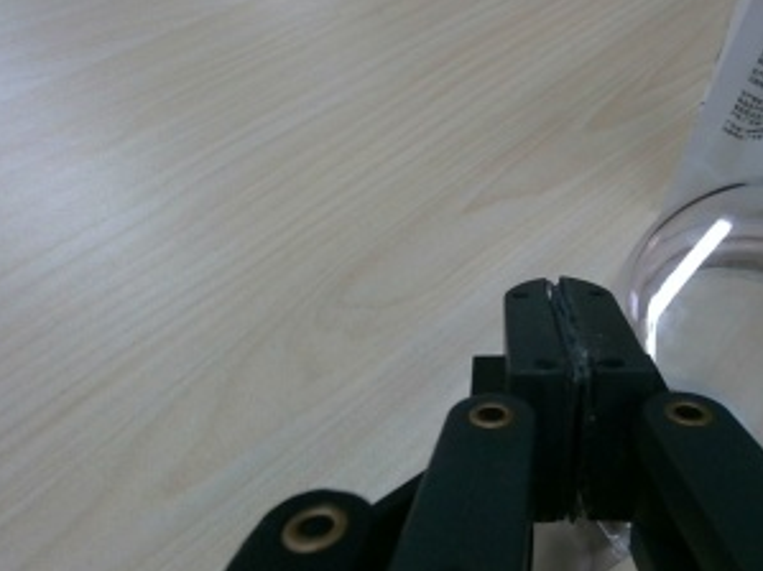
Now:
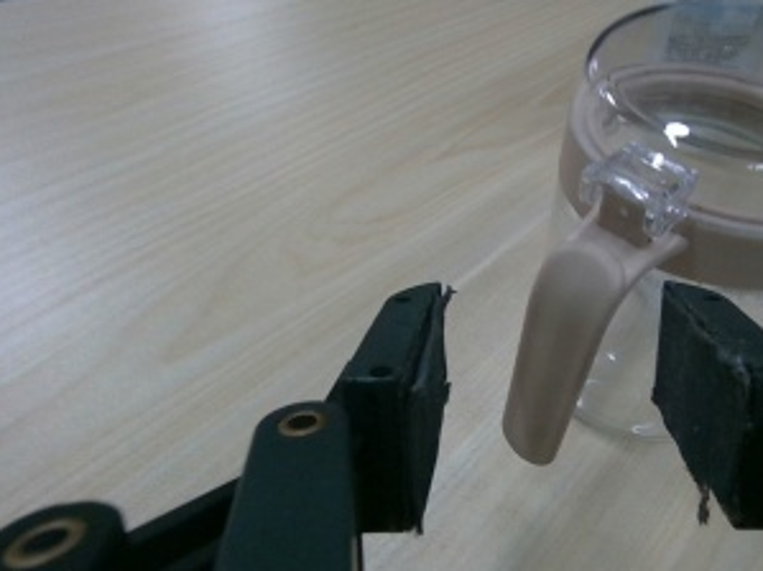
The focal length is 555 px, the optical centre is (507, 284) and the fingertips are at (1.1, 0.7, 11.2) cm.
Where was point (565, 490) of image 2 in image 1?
out of view
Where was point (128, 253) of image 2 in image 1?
[135, 343]
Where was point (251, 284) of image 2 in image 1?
[257, 390]
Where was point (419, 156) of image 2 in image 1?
[444, 209]
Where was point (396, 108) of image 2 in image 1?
[421, 136]
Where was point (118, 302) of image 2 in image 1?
[123, 411]
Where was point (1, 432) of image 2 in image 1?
out of view
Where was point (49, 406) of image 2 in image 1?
[51, 552]
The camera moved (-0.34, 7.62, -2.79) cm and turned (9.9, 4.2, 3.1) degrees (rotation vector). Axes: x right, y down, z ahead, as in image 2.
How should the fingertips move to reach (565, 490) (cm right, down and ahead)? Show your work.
Match in image 1: out of view, so can't triangulate
Estimated depth ≈ 16.5 cm
Right of the camera = (x - centre x) * depth / focal length = (565 - 507) * 16.5 / 555 = 1.7 cm
Down from the camera = (y - centre y) * depth / focal length = (490 - 284) * 16.5 / 555 = 6.1 cm
Offset = (right, down, depth) - fingertips = (1.7, 6.1, 16.5) - (1.1, 0.7, 11.2) = (0.6, 5.4, 5.3) cm
Between the fingers? no
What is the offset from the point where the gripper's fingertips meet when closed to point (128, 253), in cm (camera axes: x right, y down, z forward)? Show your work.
Match in image 1: (135, 343)
Lens distortion: small
With the camera's turn undone = (135, 343) rotated by (-9.9, -4.2, -3.1) degrees = (63, 473)
Parallax in y = 473 - 253 = 220 px
Pixels from centre = 473 - 284 = 189 px
Depth = (focal length * move down - pixels from centre * move ahead) / parallax = (555 * 7.62 - 189 * (-2.79)) / 220 = (4229.1 - (-527.31)) / 220 = 4756.41 / 220 = 21.6 cm
Right of the camera = (x - centre x) * depth / focal length = (128 - 507) * 21.6 / 555 = -14.8 cm
Down from the camera = (y - centre y) * depth / focal length = (253 - 284) * 21.6 / 555 = -1.2 cm
Offset = (right, down, depth) - fingertips = (-14.8, -1.2, 21.6) - (1.1, 0.7, 11.2) = (-15.9, -1.9, 10.4) cm
Between the fingers? no
